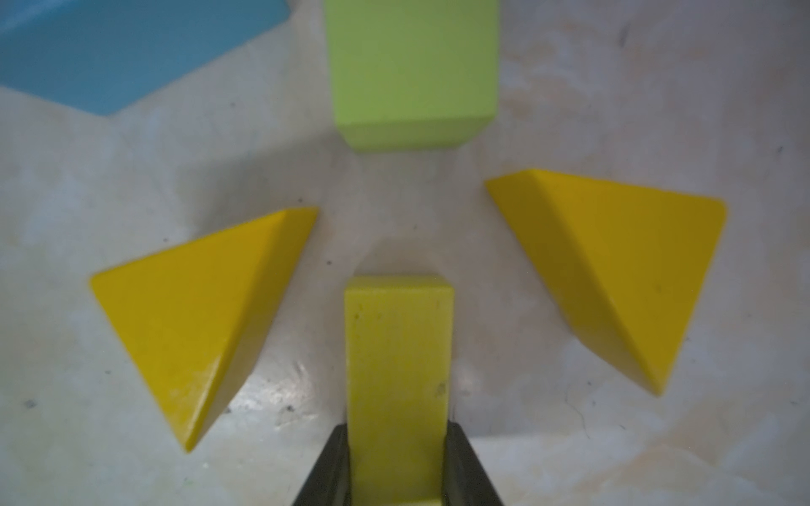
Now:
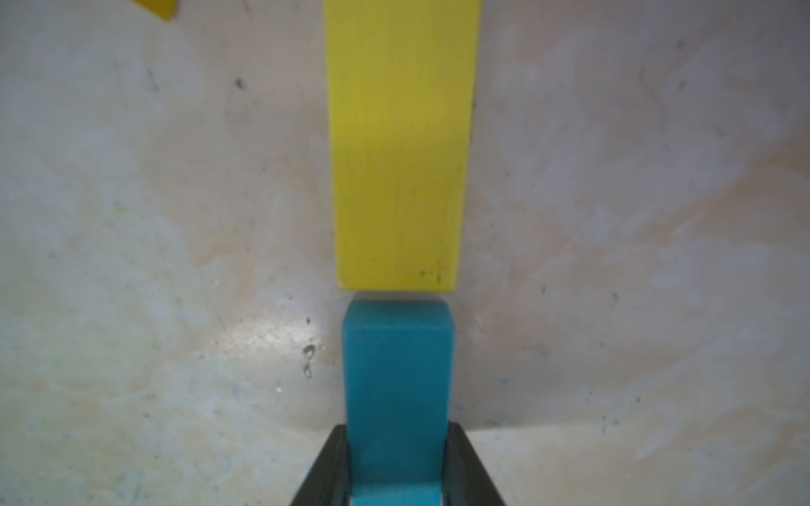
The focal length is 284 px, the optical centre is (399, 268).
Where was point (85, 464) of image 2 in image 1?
out of view
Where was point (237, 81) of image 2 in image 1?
[295, 411]
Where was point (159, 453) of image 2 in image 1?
out of view
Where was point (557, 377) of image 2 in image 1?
out of view
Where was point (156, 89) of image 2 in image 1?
[237, 416]
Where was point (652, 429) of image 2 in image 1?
out of view
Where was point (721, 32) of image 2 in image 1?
[614, 383]
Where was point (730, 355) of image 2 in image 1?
out of view
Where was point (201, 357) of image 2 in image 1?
out of view
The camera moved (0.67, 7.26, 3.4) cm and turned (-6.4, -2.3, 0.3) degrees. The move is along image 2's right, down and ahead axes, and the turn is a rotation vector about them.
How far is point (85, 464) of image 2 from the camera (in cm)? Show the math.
Match in image 1: out of view, so can't triangulate
Estimated depth ≈ 10.0 cm
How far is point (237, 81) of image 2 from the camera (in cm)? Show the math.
Match in image 1: (295, 411)
Lens distortion: small, but non-square pixels can throw off triangulation
Estimated depth ≈ 6.4 cm
